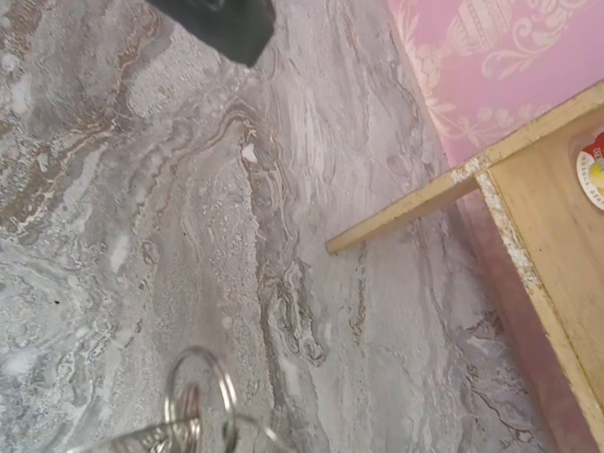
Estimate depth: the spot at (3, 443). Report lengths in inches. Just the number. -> 13.2
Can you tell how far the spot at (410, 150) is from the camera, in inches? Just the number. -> 27.1
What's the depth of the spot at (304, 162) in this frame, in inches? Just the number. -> 22.7
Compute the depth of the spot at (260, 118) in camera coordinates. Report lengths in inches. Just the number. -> 22.1
